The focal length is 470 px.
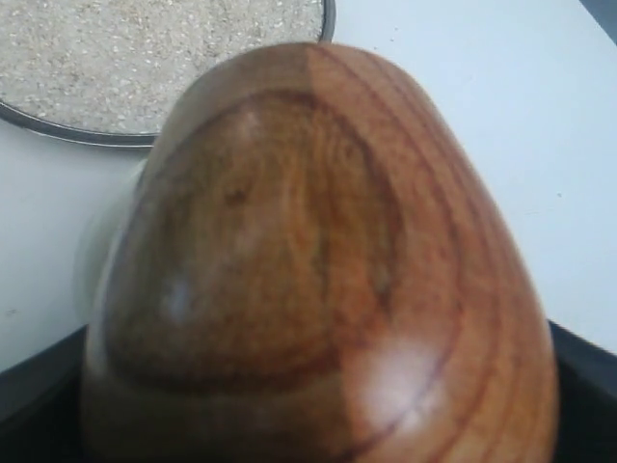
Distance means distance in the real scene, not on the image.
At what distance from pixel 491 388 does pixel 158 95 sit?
0.236 meters

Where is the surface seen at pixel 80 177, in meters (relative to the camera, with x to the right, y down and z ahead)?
(-0.122, -0.019, 0.257)

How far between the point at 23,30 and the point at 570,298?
33.8 cm

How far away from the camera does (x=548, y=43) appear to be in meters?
0.369

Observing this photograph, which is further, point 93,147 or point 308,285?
point 93,147

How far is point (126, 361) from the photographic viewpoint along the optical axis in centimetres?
6.7

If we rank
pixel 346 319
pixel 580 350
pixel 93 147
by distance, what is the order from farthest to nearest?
pixel 93 147
pixel 580 350
pixel 346 319

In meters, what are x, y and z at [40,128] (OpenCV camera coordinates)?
(-0.131, -0.041, 0.235)

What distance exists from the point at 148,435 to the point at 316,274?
3.2 centimetres

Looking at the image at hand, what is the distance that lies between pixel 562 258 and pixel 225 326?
0.909ft

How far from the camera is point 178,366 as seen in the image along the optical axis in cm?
6.3

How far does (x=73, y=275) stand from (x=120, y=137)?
2.81 inches

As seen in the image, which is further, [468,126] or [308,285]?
[468,126]

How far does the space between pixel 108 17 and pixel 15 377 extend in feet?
0.834

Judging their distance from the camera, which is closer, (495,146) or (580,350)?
(580,350)

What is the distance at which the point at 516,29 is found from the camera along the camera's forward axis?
14.52 inches

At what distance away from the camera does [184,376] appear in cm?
6.2

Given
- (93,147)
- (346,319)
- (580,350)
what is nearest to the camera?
(346,319)

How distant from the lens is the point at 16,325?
0.725ft

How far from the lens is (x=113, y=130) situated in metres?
0.240

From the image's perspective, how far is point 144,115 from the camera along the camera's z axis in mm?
248

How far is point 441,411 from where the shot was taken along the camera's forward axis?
60 millimetres

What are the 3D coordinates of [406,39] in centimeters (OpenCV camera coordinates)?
(7.0, -12.4, 34.3)
